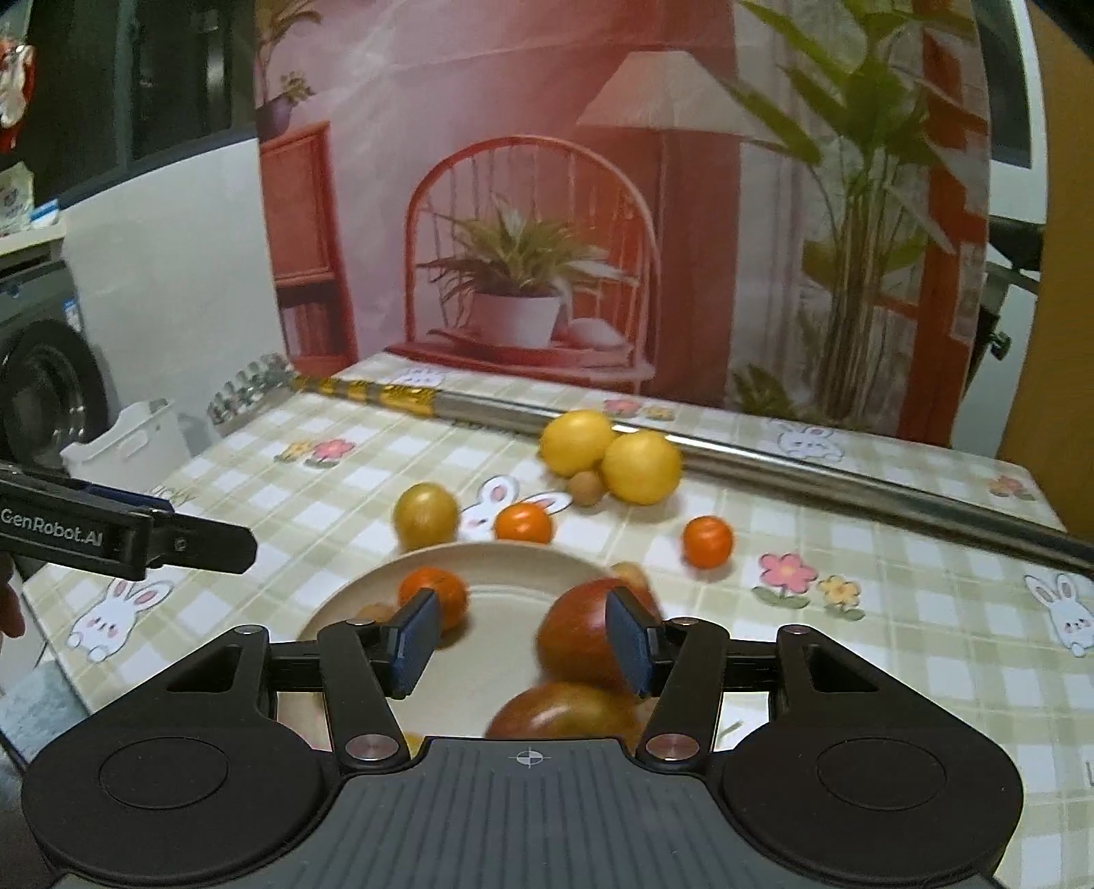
the yellow-green fruit near [643, 464] width (real) = 6.0 centimeters
Euclidean distance the beige plate near [480, 668] to the large red apple near [571, 640] = 7.0 centimeters
